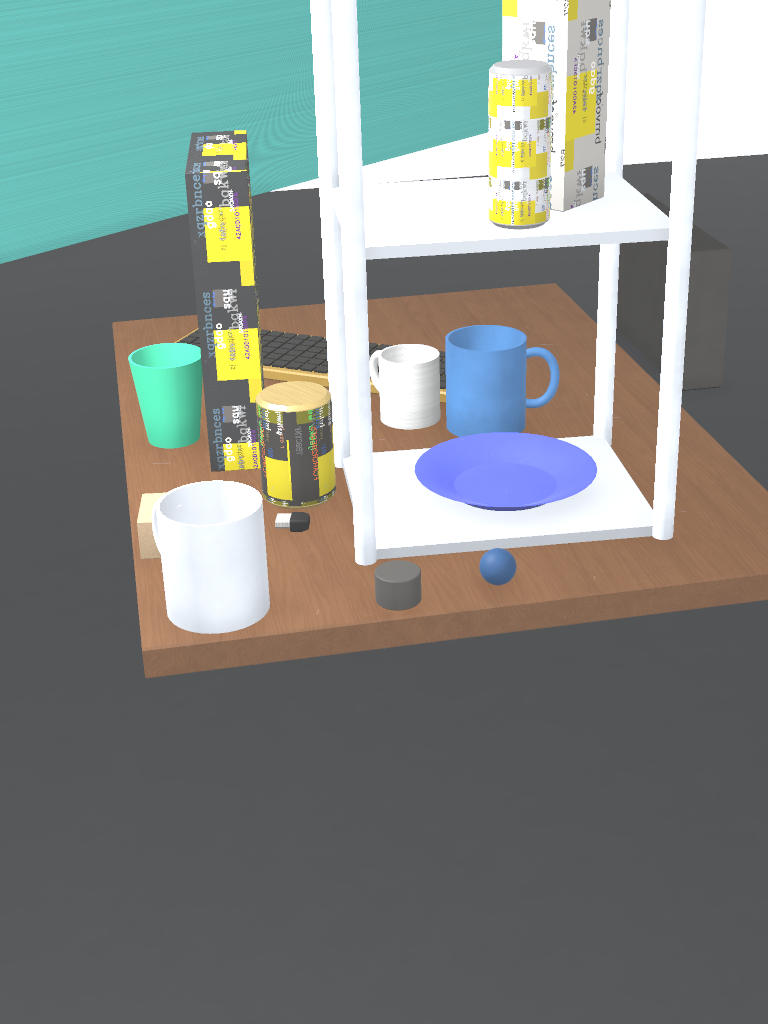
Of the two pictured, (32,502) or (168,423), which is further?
(32,502)

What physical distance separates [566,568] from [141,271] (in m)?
3.84

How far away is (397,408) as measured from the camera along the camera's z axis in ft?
5.36

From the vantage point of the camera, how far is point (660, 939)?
2022 mm

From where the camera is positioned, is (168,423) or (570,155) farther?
(168,423)

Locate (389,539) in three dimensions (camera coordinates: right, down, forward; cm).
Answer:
(0.5, 2.6, 137.8)

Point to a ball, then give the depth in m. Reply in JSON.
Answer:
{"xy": [497, 566], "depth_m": 1.295}

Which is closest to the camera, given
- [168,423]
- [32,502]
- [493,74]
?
[493,74]

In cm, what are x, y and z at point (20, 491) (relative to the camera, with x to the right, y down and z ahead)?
(-83.3, -4.7, 339.9)

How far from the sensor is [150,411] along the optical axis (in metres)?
1.59

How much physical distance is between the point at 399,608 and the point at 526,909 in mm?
954

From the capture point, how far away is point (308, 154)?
6.00 meters

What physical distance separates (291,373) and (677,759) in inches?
40.19

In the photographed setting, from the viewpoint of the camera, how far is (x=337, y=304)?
1.48 meters

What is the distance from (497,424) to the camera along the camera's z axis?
1599 mm

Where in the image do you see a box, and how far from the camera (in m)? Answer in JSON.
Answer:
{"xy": [226, 294], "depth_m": 1.471}

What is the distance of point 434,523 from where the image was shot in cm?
140.5

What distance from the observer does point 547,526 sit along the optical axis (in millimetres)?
1393

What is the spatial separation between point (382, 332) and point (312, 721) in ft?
2.75
